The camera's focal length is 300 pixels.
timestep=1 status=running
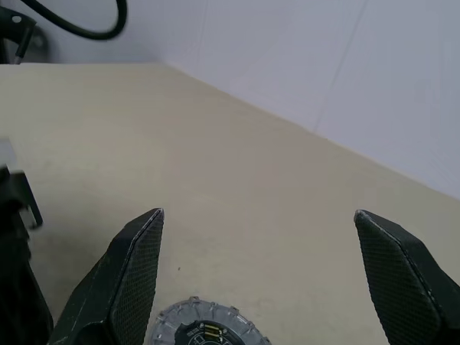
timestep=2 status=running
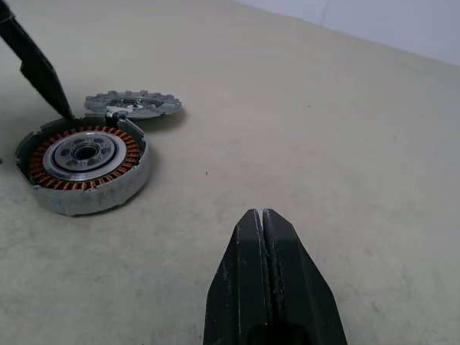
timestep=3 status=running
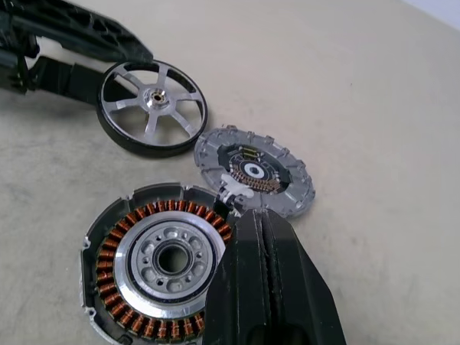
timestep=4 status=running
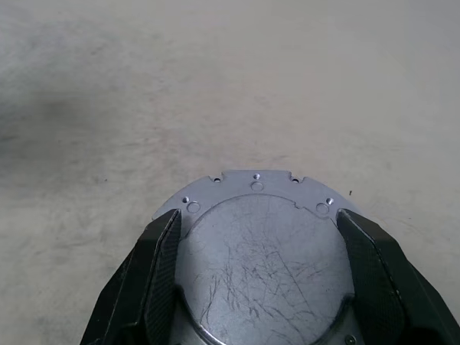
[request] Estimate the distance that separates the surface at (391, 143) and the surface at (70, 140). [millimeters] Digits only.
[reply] 163
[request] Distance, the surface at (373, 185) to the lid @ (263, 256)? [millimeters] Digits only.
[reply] 74
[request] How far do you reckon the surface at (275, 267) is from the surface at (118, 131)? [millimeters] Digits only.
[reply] 109
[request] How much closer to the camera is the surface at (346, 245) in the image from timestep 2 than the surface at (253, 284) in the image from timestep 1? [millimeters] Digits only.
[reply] 56
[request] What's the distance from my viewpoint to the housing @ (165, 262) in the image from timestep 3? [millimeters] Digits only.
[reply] 143
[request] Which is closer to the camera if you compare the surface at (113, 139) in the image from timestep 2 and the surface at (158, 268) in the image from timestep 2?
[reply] surface at (158, 268) in the image from timestep 2
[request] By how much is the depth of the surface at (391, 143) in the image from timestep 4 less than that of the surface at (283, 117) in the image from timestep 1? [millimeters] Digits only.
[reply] 579
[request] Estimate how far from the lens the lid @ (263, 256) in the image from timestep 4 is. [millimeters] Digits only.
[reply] 95
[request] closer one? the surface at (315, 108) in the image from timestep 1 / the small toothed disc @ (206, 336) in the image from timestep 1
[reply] small toothed disc @ (206, 336) in the image from timestep 1
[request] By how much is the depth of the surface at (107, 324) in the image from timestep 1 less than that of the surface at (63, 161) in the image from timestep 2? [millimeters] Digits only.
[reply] 135
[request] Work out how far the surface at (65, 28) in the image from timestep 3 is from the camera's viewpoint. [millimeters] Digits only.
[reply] 158
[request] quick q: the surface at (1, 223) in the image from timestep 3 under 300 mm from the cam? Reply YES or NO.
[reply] YES
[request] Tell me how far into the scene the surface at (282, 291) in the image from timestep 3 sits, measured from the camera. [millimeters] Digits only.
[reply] 63
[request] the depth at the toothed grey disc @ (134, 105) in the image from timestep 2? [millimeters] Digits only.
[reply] 267
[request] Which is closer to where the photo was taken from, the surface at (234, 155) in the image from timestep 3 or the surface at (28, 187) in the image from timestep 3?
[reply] surface at (28, 187) in the image from timestep 3
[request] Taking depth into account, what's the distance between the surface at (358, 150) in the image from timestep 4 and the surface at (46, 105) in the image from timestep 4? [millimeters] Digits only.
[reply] 170
